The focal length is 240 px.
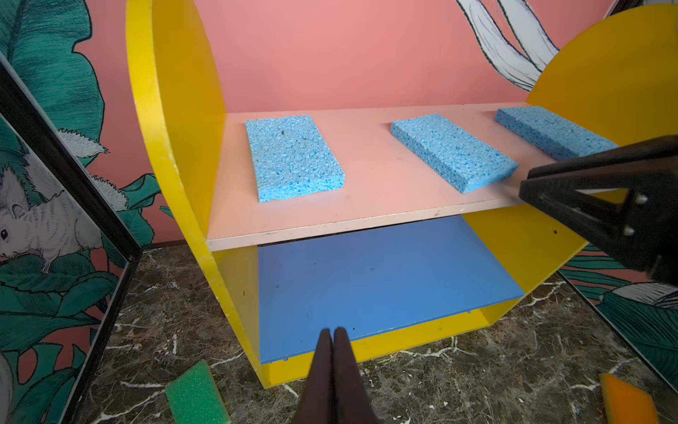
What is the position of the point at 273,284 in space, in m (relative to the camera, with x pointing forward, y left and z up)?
(0.439, 0.108, -0.137)

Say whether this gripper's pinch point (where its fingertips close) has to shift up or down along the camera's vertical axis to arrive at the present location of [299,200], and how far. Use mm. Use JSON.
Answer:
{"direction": "up", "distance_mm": 54}

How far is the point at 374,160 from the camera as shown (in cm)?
25.4

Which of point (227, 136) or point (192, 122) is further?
point (227, 136)

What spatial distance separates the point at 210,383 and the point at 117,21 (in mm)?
598

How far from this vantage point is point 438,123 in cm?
29.3

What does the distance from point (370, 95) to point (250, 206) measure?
46.6 centimetres

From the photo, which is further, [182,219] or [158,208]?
[158,208]

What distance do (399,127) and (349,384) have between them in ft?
0.867

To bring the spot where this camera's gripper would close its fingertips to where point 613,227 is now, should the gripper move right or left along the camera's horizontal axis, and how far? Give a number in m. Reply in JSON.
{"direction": "right", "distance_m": 0.195}

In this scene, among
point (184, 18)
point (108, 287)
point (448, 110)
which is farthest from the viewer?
point (108, 287)

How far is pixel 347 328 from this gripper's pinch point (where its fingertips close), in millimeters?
329

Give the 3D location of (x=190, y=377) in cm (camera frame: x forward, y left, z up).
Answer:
(43.5, 25.9, -29.6)

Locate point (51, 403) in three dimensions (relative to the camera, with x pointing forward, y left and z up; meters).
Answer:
(0.425, 0.503, -0.333)

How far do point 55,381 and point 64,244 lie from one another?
235mm

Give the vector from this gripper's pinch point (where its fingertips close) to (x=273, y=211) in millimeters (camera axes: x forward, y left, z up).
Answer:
(100, 47, 46)

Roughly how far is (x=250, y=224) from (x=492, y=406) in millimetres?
564

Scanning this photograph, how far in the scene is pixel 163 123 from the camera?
0.124 m

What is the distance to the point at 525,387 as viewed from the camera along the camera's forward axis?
0.470 metres

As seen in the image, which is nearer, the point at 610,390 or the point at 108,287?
the point at 610,390

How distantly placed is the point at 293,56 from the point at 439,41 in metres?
0.320

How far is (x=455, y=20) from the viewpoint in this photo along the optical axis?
19.81 inches

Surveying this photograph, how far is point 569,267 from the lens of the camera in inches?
27.45

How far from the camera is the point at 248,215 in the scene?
188mm

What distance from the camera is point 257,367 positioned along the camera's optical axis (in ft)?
1.185

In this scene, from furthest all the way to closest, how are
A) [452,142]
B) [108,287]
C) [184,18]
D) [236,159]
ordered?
1. [108,287]
2. [452,142]
3. [236,159]
4. [184,18]

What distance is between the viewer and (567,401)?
45.7 cm
